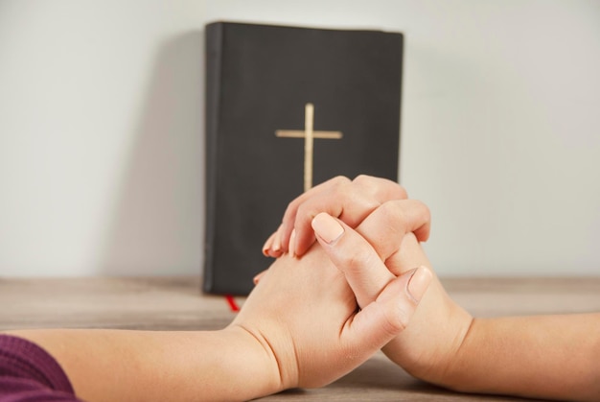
How far into the scene is the gold cross, counting from the camera?
Answer: I'd estimate 87.2 centimetres.
Next, the distance between the gold cross at (308, 141) and the black book at (289, 130).
Answer: Somewhere around 1.7 centimetres.
Camera-to-black book range?
Answer: Its depth is about 86.9 centimetres.
Given 100 centimetres, is the book spine nearer the camera than that? Return a boolean.
Answer: true
Say how far the surface at (189, 67) is from the book spine at (211, 137).
Answer: Somewhere around 7.5 centimetres.
What's the straight distance from the surface at (592, 167) over to the surface at (58, 170)?
Answer: That's roughly 45.9 centimetres.
distance camera the surface at (58, 170)
Answer: 89.4 centimetres.
